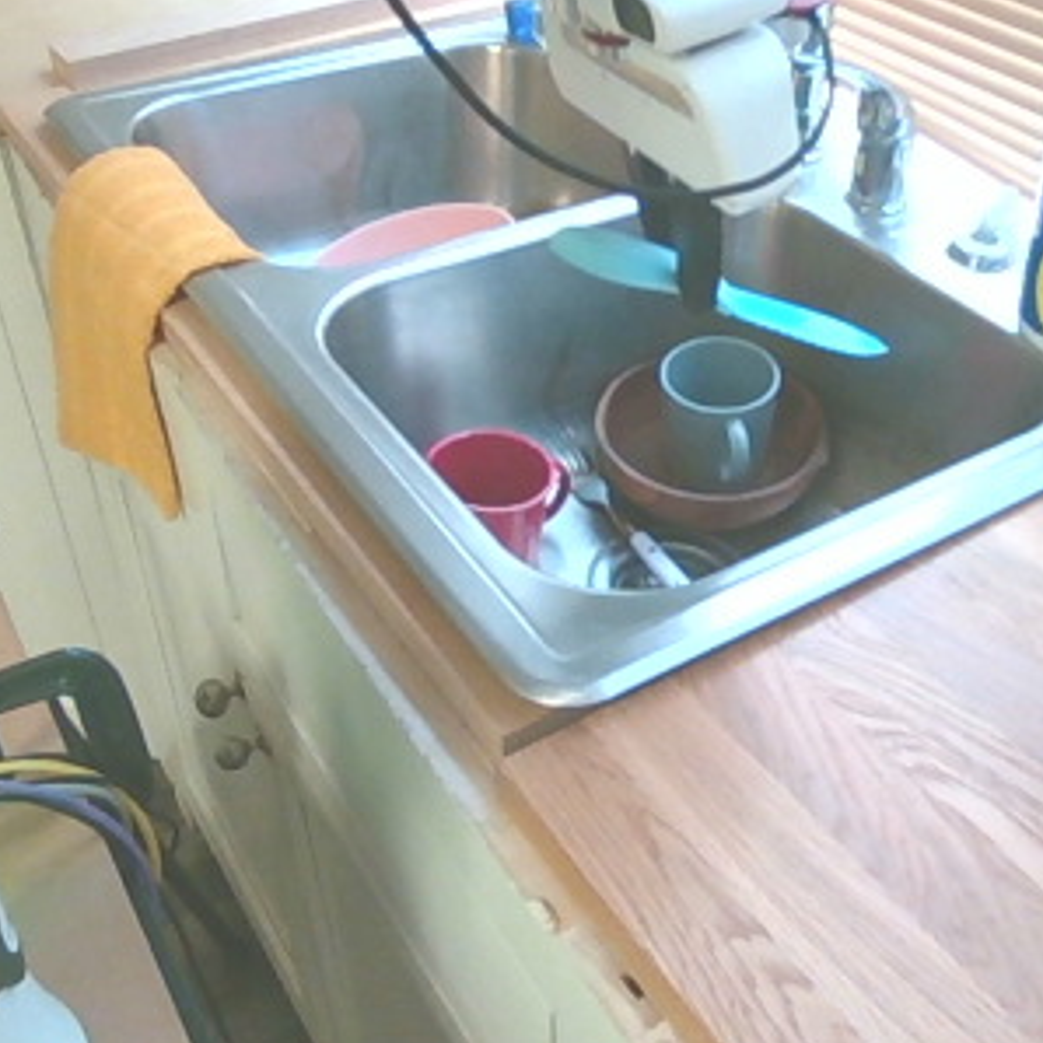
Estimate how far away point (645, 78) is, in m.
0.660
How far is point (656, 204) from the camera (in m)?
0.735
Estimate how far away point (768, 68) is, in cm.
59.8
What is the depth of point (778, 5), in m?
0.595
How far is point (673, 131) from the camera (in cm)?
65.4
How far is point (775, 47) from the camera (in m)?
0.598
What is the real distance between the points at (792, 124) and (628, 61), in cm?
10.5
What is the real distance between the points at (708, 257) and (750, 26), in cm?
15.4
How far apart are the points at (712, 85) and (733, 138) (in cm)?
2.5
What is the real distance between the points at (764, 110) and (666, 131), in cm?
7.0
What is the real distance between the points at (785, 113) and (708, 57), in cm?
4.4
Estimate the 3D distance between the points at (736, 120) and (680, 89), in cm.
4.5
